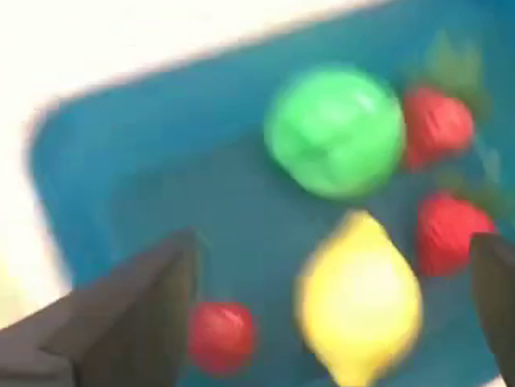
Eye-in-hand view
Q1. If the gripper were lined up over the blue tupperware but meant to reach the yellow lemon, which way should it shift in the image, left or right?
A1. right

Q2. If the image were flipped so that up becomes down, which side of the blue tupperware would the yellow lemon be on, left or right?
A2. right

